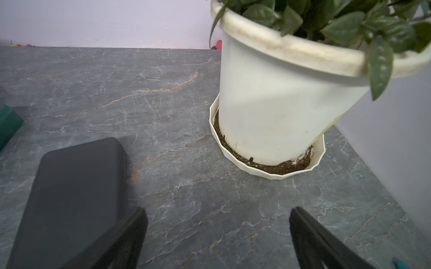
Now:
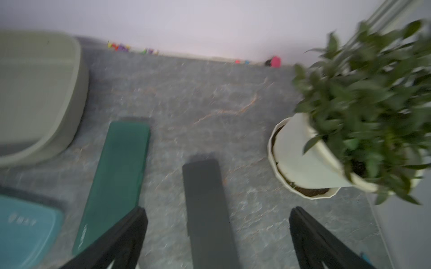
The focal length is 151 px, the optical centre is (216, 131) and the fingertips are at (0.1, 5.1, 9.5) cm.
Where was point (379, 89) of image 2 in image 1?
out of view
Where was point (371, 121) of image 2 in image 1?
out of view
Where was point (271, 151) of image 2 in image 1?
[215, 125]
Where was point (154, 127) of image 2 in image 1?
[33, 116]
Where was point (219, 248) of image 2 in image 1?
out of view
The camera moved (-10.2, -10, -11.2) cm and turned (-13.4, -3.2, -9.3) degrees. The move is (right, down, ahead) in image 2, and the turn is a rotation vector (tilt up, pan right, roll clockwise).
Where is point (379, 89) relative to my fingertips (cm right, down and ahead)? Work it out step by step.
Match in image 1: out of view, so can't triangulate
Depth ≈ 13.8 cm
Right of the camera ≈ 15.0 cm
Down from the camera ≈ -3.6 cm
Offset = (right, down, depth) − fingertips = (15.0, -3.6, 13.8) − (0.1, 5.1, 9.5) = (14.9, -8.7, 4.3) cm
Between the fingers? no
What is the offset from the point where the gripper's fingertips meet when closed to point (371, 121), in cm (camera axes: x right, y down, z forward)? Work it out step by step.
Match in image 1: out of view, so can't triangulate
Depth ≈ 15.2 cm
Right of the camera = (x − centre x) × depth ÷ focal length = (371 − 216) × 15.2 ÷ 151 = 15.6 cm
Down from the camera = (y − centre y) × depth ÷ focal length = (121 − 131) × 15.2 ÷ 151 = -1.0 cm
Offset = (right, down, depth) − fingertips = (15.6, -1.0, 15.2) − (0.1, 5.1, 9.5) = (15.5, -6.1, 5.7) cm
Between the fingers? no
